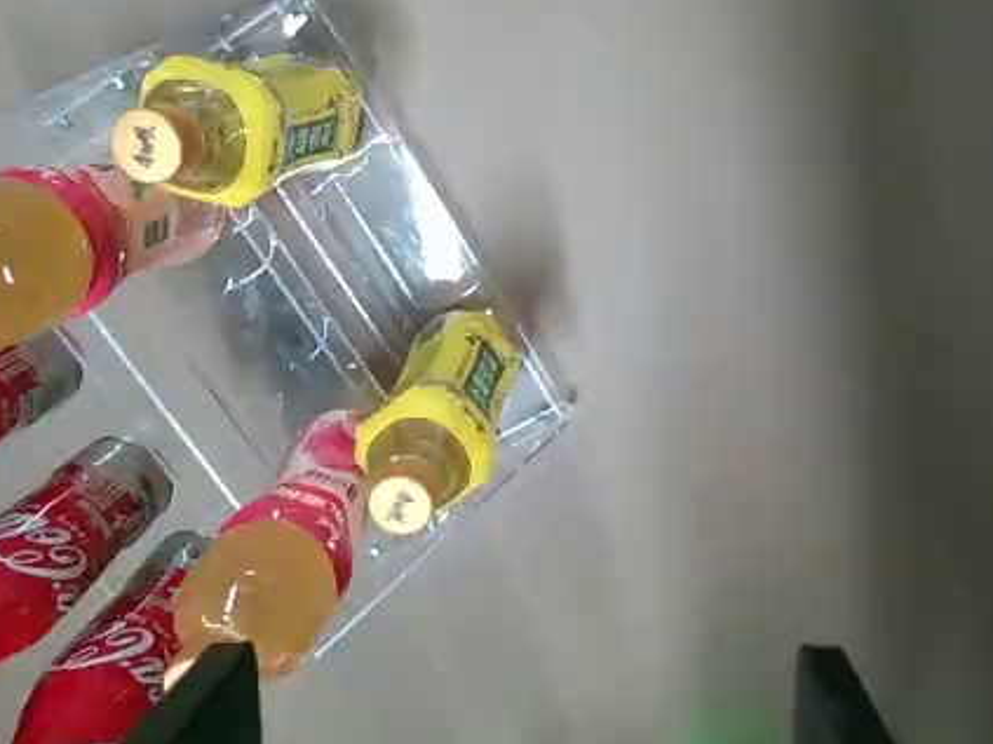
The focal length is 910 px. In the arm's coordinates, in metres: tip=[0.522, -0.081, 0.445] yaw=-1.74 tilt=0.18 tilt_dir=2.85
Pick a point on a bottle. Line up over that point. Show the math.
Bottle: pixel (5, 585)
Spot straight below the gripper: (595, 233)
Offset right in the picture ≈ -0.231 m
Offset up in the picture ≈ -0.097 m
Picture right, in the arm's axes = (cos(yaw), sin(yaw)) = (cos(-1.74), sin(-1.74)) = (-0.168, -0.986)
Picture up, in the arm's axes = (-sin(yaw), cos(yaw)) = (0.986, -0.168)
Move = offset right × picture right + offset up × picture up = -0.231 × (-0.168, -0.986) + (-0.097) × (0.986, -0.168) = (-0.057, 0.244) m
Target = tip + move = (0.522, -0.081) + (-0.057, 0.244) = (0.465, 0.163) m
Length of the move = √((-0.057)² + 0.244²) = 0.251 m
Lined up already (within 0.02 m)? 0.251 ≥ 0.02, so no
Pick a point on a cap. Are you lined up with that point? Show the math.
Cap: pixel (146, 134)
Spot straight below the gripper: (595, 233)
Offset right in the picture ≈ -0.170 m
Offset up in the picture ≈ 0.075 m
Picture right, in the arm's axes = (cos(yaw), sin(yaw)) = (cos(-1.74), sin(-1.74)) = (-0.168, -0.986)
Picture up, in the arm's axes = (-sin(yaw), cos(yaw)) = (0.986, -0.168)
Move = offset right × picture right + offset up × picture up = -0.170 × (-0.168, -0.986) + 0.075 × (0.986, -0.168) = (0.103, 0.155) m
Target = tip + move = (0.522, -0.081) + (0.103, 0.155) = (0.625, 0.074) m
Length of the move = √(0.103² + 0.155²) = 0.186 m
Lined up (within 0.02 m)? 0.186 ≥ 0.02, so no
